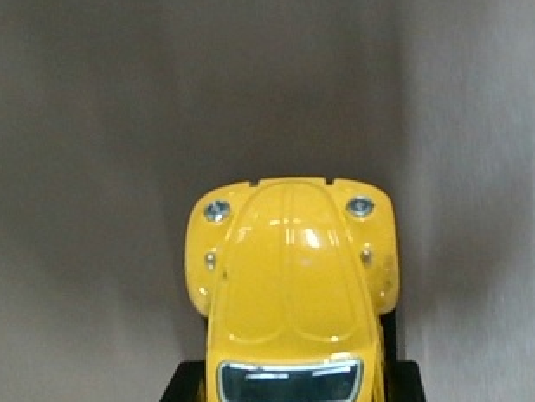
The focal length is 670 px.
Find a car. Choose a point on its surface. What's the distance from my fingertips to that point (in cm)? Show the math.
Where the fingertips would meet: pixel (299, 392), depth ≈ 16.4 cm
Car: pixel (291, 257), depth ≈ 13.2 cm
Forward = object depth - fingertip depth = 13.2 - 16.4 = -3.2 cm
Right of the fingertips ≈ 0.1 cm
Down from the fingertips ≈ -3.8 cm
Distance = √(forward² + right² + down²) = √((-3.2)² + 0.1² + (-3.8)²) = 5.0 cm
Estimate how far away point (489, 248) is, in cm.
15.8
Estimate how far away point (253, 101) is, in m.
0.16
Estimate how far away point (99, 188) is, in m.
0.16
